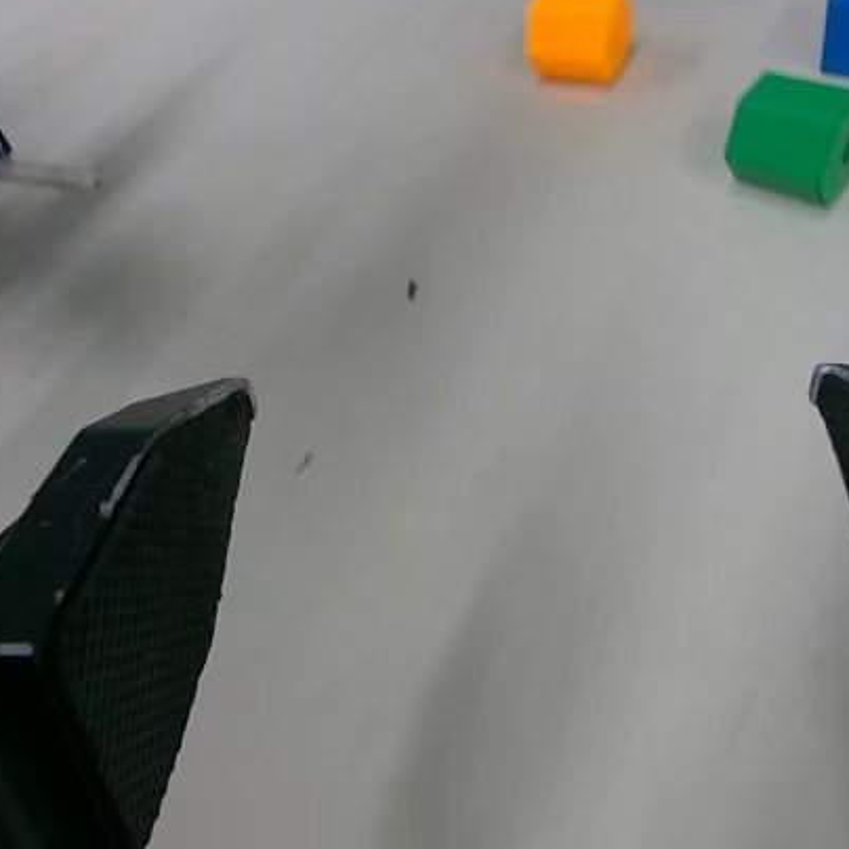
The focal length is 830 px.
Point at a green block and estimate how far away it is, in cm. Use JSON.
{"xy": [799, 133], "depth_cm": 21.8}
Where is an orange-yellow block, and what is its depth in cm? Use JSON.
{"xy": [578, 19], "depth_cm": 27.8}
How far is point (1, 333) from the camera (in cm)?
27.3
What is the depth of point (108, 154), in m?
0.335
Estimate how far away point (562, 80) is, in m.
0.296
